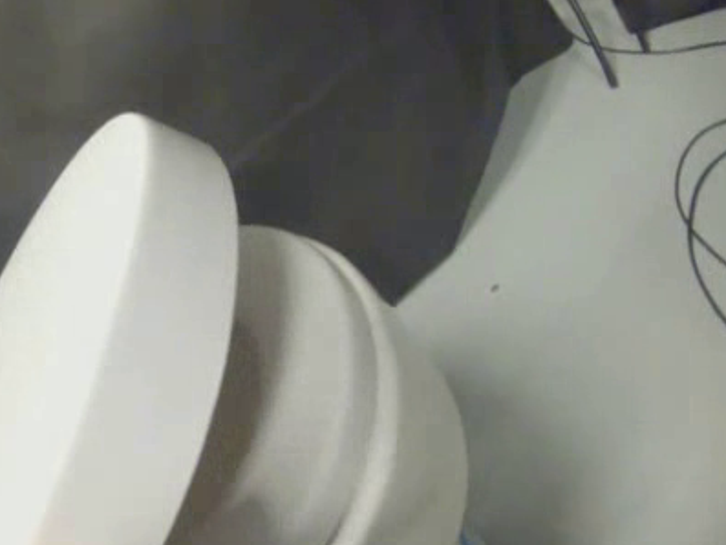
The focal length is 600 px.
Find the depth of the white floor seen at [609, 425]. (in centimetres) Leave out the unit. 52.1
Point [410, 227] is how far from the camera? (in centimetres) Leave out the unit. 81.1
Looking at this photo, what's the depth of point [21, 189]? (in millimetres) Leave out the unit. 578
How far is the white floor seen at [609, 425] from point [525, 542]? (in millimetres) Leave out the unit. 144
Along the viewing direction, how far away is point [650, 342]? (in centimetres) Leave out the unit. 55.2
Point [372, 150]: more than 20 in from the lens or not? Yes.
